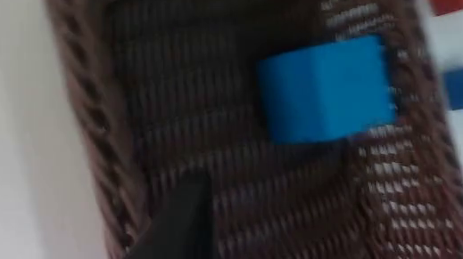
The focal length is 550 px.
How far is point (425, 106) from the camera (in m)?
0.29
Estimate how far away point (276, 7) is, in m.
0.33
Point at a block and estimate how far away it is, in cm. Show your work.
Location: (326, 92)
Endpoints: (263, 104), (387, 80)
Size in the image = √((387 - 263)² + (104 - 80)²) = 126 px
Actual size ≈ 6.8 cm
Distance = focal length · actual size / size in the image = 550 · 6.8 / 126 = 29.7 cm
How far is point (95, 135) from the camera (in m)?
0.23
